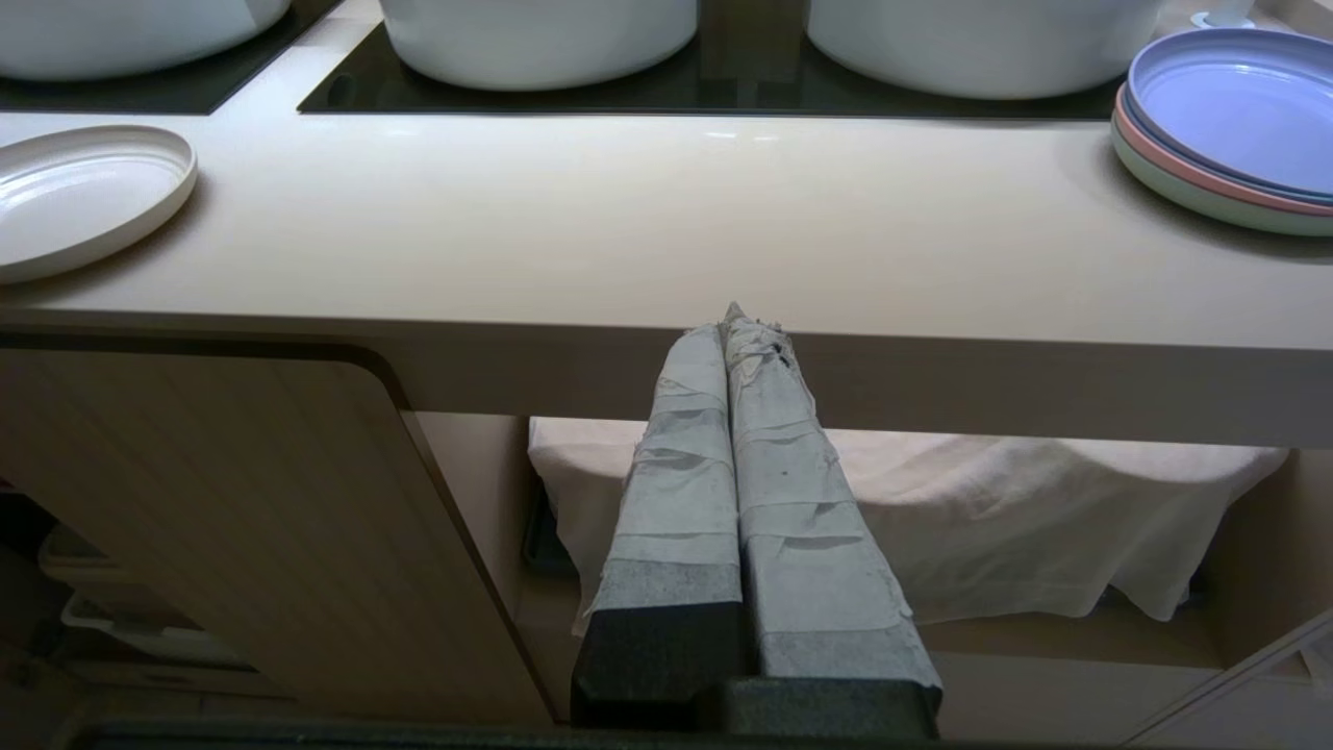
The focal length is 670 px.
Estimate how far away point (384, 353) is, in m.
0.433
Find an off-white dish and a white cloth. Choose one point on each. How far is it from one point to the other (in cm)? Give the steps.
Off-white dish: at (497, 45), depth ≈ 56.8 cm
White cloth: at (1021, 522), depth ≈ 67.4 cm
Difference in the image plane ≈ 66.6 cm
Depth difference = 67.4 - 56.8 = 10.6 cm
Total distance = √(difference in the image plane² + depth difference²) = √(66.6² + 10.6²) = 67.4 cm
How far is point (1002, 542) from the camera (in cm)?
69.4
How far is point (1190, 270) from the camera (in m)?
0.413
